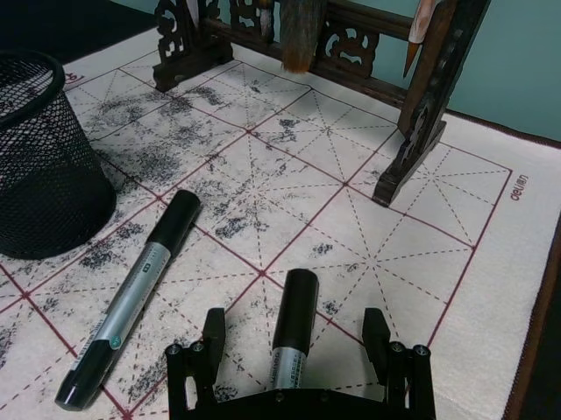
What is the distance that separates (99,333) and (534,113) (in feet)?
1.218

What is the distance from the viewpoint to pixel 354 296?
20.4 centimetres

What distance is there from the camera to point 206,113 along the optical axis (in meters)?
0.326

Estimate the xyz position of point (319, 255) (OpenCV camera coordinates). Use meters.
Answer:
(0.026, 0.029, 0.223)

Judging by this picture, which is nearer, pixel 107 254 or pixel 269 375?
pixel 269 375

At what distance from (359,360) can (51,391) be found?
0.155 metres

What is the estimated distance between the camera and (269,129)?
31.0 centimetres

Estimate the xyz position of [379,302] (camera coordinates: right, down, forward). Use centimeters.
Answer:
(5.9, 5.4, 20.1)

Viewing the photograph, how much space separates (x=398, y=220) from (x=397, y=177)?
1.19 inches

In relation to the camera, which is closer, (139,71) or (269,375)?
(269,375)

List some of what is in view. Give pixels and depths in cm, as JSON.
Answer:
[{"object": "pen holder", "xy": [39, 166], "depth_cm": 18.2}]

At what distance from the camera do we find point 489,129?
311 millimetres

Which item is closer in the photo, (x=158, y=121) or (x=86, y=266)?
(x=86, y=266)

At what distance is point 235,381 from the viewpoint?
17.3 cm

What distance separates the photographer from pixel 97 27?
1.481ft

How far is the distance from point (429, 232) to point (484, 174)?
8.5 centimetres

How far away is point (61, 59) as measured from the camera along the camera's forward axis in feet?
1.293

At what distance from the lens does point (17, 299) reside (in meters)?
0.199
